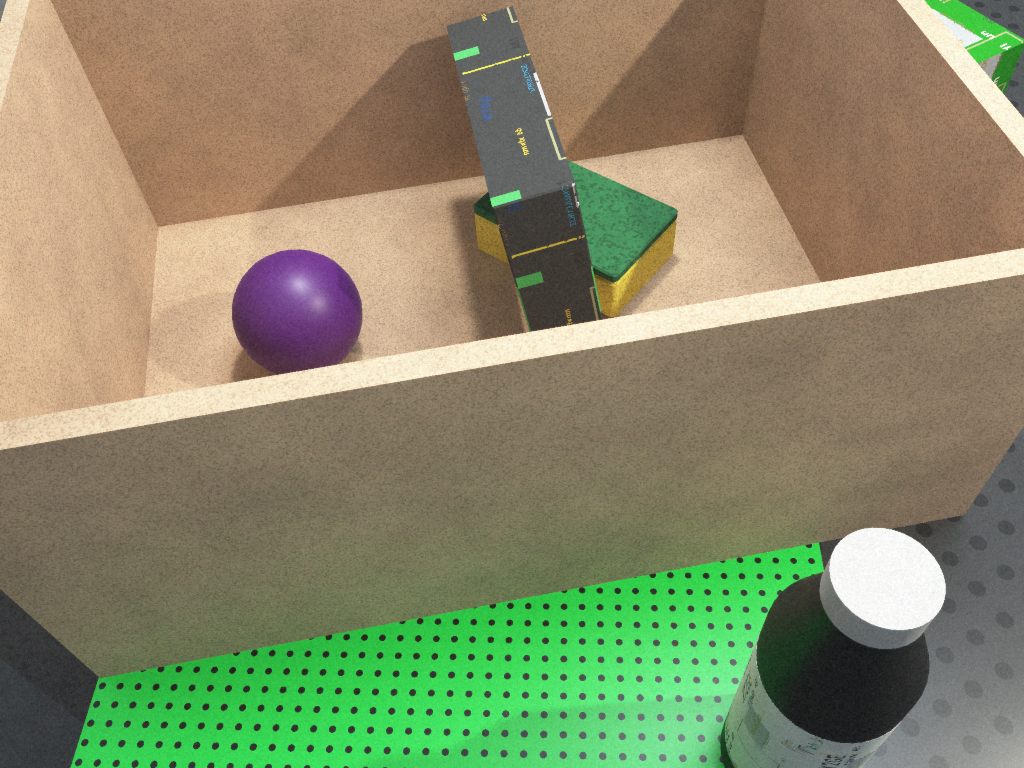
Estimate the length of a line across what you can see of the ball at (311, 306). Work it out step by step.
Actual span: about 6.4 cm
Edges: (232, 320), (360, 299)
Span in the image = sqrt((360 - 232)^2 + (320 - 299)^2) = 130 px
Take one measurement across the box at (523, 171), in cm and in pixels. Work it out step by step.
Actual span: about 3.6 cm
Edges: (486, 181), (566, 160)
Span in the image = sqrt((566 - 486)^2 + (181 - 160)^2) = 83 px
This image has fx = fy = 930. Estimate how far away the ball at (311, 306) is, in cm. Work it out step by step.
Distance = focal length * actual span / span in the image = 930 * 6.4 / 130 = 45.8 cm
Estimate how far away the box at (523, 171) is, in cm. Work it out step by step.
Distance = focal length * actual span / span in the image = 930 * 3.6 / 83 = 40.3 cm
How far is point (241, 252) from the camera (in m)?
0.567
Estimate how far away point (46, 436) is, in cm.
28.1
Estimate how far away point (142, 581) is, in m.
0.353
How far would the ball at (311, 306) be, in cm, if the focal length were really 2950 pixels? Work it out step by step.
Distance = focal length * actual span / span in the image = 2950 * 6.4 / 130 = 145.2 cm
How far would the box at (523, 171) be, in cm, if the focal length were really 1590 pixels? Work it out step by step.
Distance = focal length * actual span / span in the image = 1590 * 3.6 / 83 = 69.0 cm
